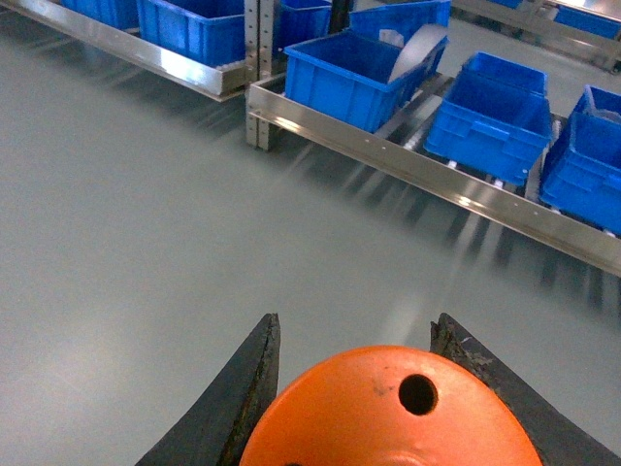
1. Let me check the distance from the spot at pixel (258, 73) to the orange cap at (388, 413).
Approx. 5.0 feet
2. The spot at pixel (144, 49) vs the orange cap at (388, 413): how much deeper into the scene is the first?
Approx. 4.5 feet
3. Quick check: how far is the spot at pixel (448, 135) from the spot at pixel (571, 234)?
Approx. 1.5 feet
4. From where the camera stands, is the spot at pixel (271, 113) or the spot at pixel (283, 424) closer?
The spot at pixel (283, 424)
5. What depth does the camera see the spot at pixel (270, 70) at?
Approx. 4.6 feet
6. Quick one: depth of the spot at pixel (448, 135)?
Approx. 3.9 feet
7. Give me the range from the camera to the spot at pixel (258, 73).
Approx. 4.7 feet
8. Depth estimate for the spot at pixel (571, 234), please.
Approx. 3.5 feet
